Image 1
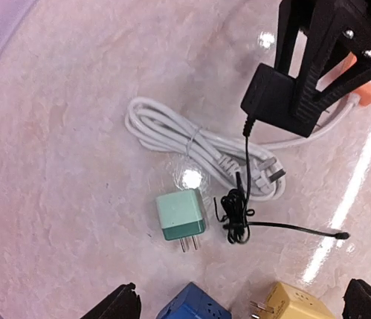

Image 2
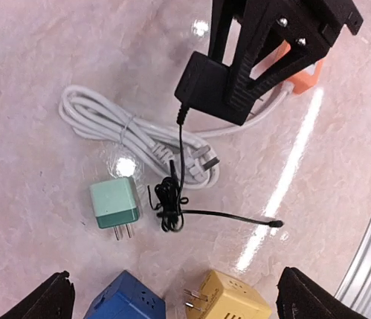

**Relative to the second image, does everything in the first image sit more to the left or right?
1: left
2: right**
2

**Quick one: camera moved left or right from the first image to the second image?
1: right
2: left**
1

